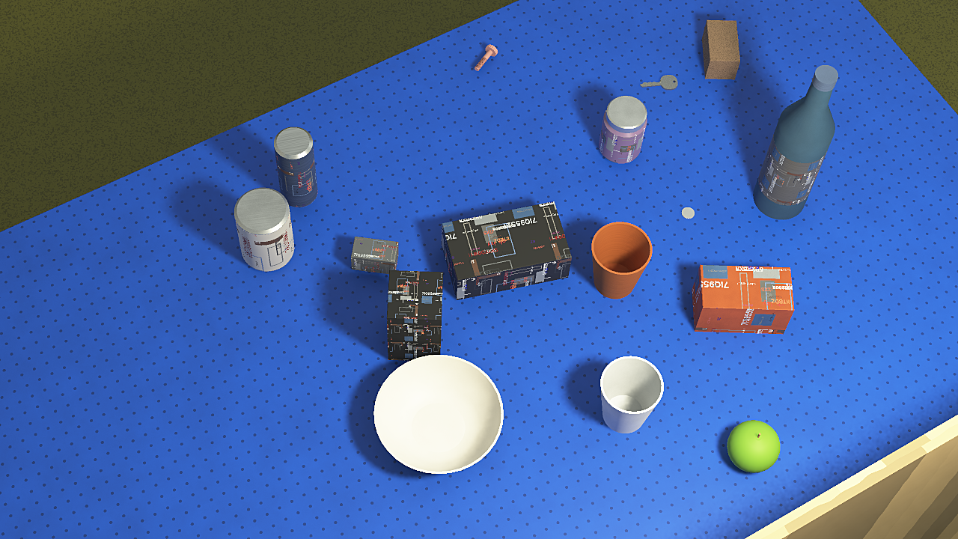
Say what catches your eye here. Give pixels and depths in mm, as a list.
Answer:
- bottle (797, 150): 2112 mm
- box (374, 255): 2171 mm

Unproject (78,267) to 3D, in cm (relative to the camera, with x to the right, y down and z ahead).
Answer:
(-55.6, -0.3, 218.7)

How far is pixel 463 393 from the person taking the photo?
210.0cm

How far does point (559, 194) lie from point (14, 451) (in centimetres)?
83.0

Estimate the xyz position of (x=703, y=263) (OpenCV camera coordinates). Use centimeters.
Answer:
(31.7, -0.8, 222.6)

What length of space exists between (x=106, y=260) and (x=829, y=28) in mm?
1147

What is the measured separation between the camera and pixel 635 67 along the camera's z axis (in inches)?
94.01

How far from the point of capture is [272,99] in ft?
10.291

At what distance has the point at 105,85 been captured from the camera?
3138 millimetres

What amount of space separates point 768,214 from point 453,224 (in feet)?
1.511

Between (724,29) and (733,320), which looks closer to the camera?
(733,320)

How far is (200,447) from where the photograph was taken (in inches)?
81.28

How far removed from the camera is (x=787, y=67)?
7.866 ft

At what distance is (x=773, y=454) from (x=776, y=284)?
24.0cm

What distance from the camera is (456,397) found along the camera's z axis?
2104 mm

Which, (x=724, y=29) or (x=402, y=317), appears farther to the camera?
(x=724, y=29)

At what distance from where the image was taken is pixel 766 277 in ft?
7.005

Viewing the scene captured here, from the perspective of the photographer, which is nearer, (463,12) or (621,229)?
(621,229)
